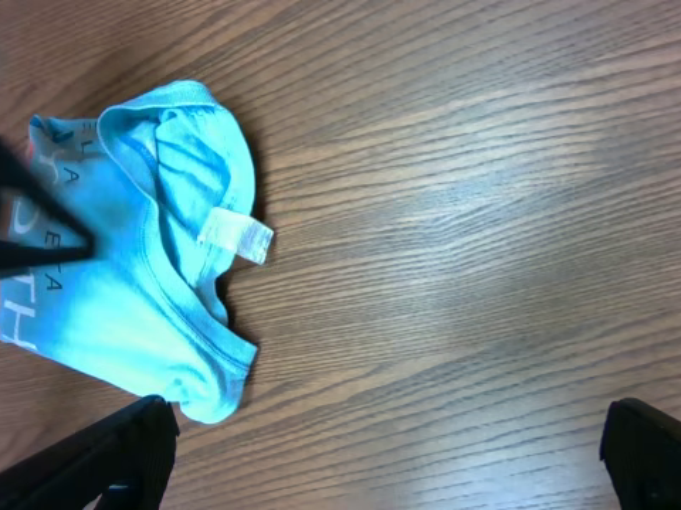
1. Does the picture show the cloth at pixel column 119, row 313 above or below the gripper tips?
above
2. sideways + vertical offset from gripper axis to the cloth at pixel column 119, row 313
18.2 cm left; 9.3 cm down
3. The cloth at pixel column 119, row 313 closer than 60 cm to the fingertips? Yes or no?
yes
